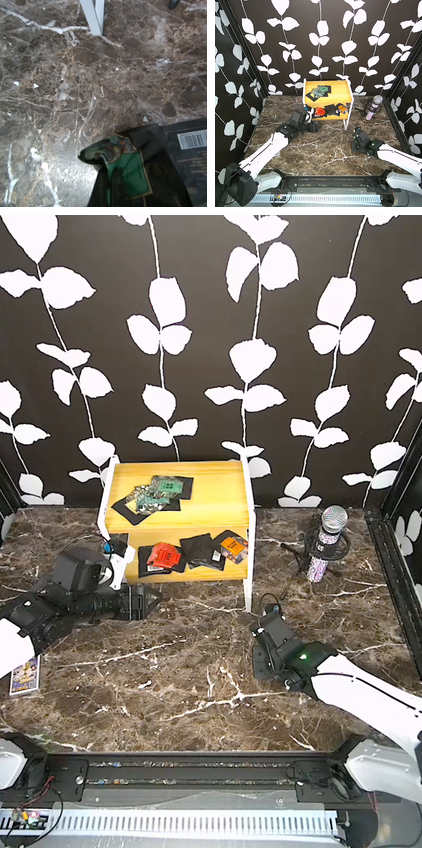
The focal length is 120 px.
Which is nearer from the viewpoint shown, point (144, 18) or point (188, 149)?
point (188, 149)

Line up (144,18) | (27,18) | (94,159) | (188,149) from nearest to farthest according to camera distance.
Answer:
(94,159) < (188,149) < (144,18) < (27,18)

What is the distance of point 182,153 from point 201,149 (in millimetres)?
21

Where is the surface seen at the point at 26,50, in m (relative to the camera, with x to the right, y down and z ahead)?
(-0.107, -0.069, 0.167)

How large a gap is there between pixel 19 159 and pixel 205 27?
283 mm

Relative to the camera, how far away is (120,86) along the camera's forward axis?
146 millimetres

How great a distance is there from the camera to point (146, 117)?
0.454 ft

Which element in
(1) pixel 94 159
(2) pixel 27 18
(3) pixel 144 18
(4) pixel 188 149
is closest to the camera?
(1) pixel 94 159

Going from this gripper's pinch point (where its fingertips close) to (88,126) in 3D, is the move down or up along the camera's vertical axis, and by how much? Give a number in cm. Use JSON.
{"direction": "up", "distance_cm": 2.6}

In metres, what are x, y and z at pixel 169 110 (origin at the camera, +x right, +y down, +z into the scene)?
(0.079, 0.008, 0.136)

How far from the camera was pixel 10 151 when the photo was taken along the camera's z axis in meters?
0.157

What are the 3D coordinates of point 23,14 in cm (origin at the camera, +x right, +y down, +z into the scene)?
(-11.3, -11.8, 17.2)

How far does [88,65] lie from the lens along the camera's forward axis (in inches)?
6.05

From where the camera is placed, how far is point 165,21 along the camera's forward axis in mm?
146

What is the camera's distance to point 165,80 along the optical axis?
0.458ft

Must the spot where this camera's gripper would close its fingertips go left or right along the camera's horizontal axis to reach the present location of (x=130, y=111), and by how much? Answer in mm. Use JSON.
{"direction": "right", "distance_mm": 30}

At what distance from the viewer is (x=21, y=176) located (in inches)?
5.98

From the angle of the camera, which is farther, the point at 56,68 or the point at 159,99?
the point at 56,68

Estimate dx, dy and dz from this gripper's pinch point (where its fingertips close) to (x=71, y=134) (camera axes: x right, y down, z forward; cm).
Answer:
(-4.5, -1.6, 5.4)

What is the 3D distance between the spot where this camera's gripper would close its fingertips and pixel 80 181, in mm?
68

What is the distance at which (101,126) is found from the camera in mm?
144

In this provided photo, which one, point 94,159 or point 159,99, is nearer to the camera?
point 94,159

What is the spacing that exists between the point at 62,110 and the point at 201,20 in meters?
0.202

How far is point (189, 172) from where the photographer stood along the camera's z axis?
12.2 cm

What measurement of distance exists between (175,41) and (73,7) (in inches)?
5.59

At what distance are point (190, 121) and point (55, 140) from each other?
0.165 metres

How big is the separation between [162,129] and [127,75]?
0.244 ft
